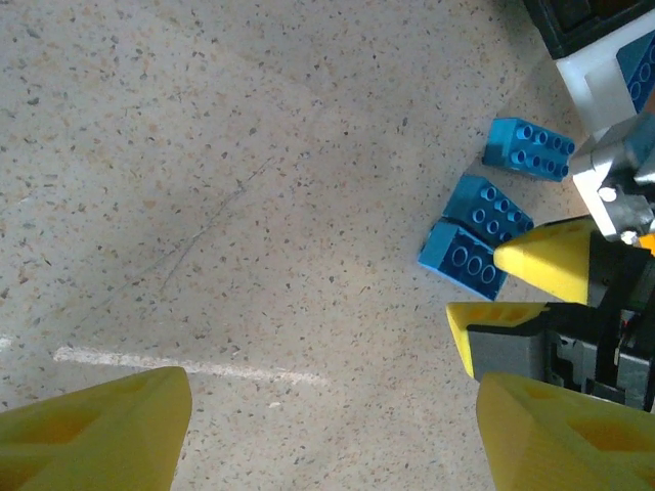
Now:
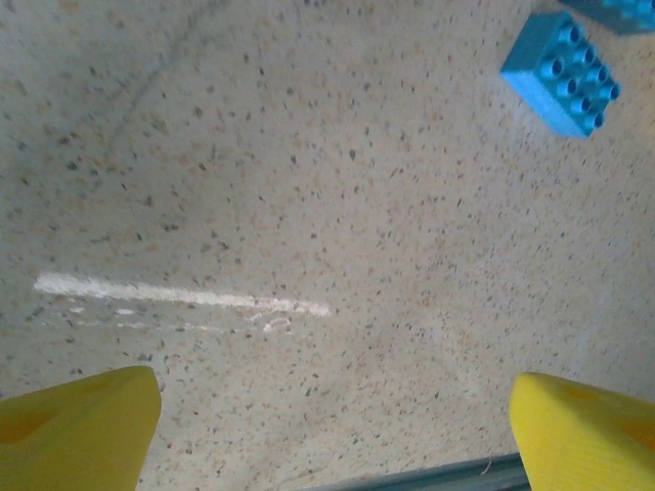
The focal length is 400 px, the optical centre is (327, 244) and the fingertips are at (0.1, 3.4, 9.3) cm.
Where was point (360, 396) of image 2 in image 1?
[340, 465]
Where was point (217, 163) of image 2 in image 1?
[234, 291]
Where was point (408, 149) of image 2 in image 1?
[374, 272]
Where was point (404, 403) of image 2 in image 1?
[378, 472]
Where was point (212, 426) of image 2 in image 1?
[219, 488]
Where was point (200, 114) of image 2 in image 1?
[224, 260]
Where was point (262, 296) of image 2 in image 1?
[262, 384]
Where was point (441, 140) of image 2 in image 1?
[398, 265]
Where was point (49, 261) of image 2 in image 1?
[116, 358]
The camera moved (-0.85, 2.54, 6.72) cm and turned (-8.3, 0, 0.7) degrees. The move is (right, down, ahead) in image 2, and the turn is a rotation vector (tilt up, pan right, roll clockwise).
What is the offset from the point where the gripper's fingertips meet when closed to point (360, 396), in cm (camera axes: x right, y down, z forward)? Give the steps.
In image 1: (340, 465)
Lens distortion: small
Without the rotation = (340, 465) rotated by (8.3, 0, -0.7) degrees = (341, 394)
Parallax in x = 341 - 360 = -19 px
Pixels from centre = 341 - 327 = 14 px
Depth = (focal length * move right - pixels from centre * move ahead) / parallax = (400 * (-0.85) - 14 * 6.72) / (-19) = (-340 - 94.08) / (-19) = -434.08 / (-19) = 22.8 cm
Right of the camera = (x - centre x) * depth / focal length = (360 - 327) * 22.8 / 400 = 1.9 cm
Down from the camera = (y - centre y) * depth / focal length = (396 - 244) * 22.8 / 400 = 8.7 cm
Offset = (right, down, depth) - fingertips = (1.9, 8.7, 22.8) - (0.1, 3.4, 9.3) = (1.8, 5.3, 13.5) cm
Between the fingers? no
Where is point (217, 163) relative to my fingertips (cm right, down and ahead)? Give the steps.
In image 1: (234, 291)
Lens distortion: small
Without the rotation = (234, 291) rotated by (8.3, 0, -0.7) degrees = (235, 234)
Parallax in y = 234 - 163 = 71 px
Pixels from centre = 234 - 244 = -10 px
Depth = (focal length * move down - pixels from centre * move ahead) / parallax = (400 * 2.54 - (-10) * 6.72) / 71 = (1016 - (-67.2)) / 71 = 1083.2 / 71 = 15.3 cm
Right of the camera = (x - centre x) * depth / focal length = (217 - 327) * 15.3 / 400 = -4.2 cm
Down from the camera = (y - centre y) * depth / focal length = (163 - 244) * 15.3 / 400 = -3.1 cm
Offset = (right, down, depth) - fingertips = (-4.2, -3.1, 15.3) - (0.1, 3.4, 9.3) = (-4.3, -6.5, 6.0) cm
Between the fingers? no
